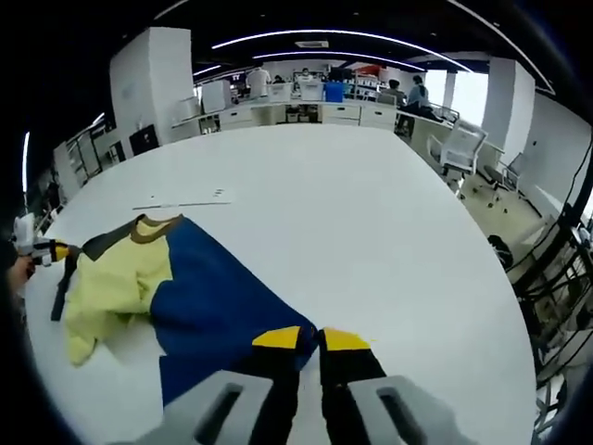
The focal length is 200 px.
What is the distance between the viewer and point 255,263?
0.216 m

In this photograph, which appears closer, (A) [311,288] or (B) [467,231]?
(A) [311,288]

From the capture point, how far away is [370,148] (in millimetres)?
500

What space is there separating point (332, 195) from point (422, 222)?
0.153m

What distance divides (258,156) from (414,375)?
0.525 metres

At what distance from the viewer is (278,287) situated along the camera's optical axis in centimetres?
19.3

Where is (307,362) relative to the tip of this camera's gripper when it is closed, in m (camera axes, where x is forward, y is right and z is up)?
(0.011, -0.012, -0.049)

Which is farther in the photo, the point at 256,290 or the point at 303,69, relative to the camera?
the point at 303,69

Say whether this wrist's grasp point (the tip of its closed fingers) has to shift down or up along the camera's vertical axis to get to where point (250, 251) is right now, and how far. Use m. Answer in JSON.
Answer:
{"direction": "up", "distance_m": 0.039}

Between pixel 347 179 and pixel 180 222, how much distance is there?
0.308 metres

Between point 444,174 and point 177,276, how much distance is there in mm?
2261

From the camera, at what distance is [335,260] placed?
0.217 metres

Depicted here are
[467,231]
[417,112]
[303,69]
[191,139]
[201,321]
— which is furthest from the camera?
[303,69]

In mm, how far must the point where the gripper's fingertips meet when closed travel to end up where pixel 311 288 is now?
65

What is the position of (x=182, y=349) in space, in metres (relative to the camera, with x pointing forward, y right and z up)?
(0.132, -0.117, -0.105)

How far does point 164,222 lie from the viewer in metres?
0.271

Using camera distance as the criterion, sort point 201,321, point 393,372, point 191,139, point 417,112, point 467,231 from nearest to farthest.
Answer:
point 393,372, point 201,321, point 467,231, point 191,139, point 417,112

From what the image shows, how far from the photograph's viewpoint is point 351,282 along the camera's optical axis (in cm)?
19.7

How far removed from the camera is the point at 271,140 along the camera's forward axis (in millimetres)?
565

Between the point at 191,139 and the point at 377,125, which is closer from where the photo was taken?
the point at 191,139

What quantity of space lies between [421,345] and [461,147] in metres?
2.259

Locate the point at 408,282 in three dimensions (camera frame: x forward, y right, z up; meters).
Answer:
(0.192, 0.111, -0.049)

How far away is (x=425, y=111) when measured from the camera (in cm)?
159.0

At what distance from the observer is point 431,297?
0.176 meters

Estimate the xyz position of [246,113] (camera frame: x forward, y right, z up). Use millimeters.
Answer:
(1739, -660, 1353)

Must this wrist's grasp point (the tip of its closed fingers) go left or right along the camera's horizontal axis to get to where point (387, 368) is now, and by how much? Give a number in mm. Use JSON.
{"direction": "right", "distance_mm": 57}

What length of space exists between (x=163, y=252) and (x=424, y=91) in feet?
16.215
